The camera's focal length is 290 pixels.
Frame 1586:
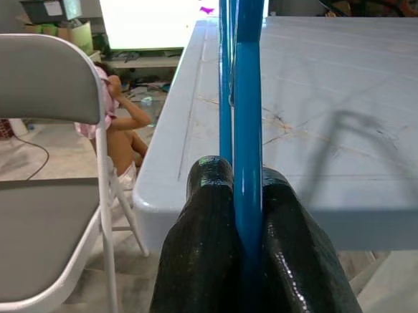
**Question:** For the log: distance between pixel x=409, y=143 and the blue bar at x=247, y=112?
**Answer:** 0.227 metres.

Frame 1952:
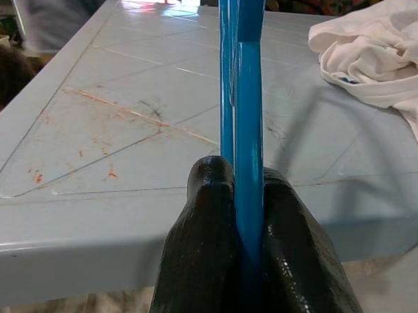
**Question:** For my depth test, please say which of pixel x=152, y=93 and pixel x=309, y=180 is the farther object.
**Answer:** Pixel x=152, y=93.

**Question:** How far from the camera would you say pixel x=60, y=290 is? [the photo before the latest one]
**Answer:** 0.515 metres.

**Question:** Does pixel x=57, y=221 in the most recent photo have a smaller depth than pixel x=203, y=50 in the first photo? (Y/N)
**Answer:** Y.

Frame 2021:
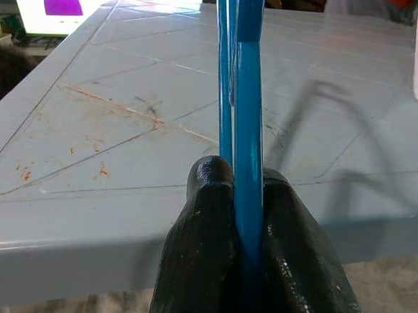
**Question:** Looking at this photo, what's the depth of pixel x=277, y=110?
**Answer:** 0.248 metres.

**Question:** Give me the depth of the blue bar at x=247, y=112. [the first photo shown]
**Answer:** 0.072 metres.

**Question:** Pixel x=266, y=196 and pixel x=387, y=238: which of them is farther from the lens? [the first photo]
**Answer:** Pixel x=387, y=238.

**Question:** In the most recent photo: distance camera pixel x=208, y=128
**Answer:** 0.220 metres.

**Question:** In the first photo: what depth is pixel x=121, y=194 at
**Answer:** 0.815 metres.

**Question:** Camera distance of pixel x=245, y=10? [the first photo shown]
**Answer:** 0.074 metres.

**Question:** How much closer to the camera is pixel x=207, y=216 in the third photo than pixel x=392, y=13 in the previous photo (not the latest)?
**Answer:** 0.236 metres.

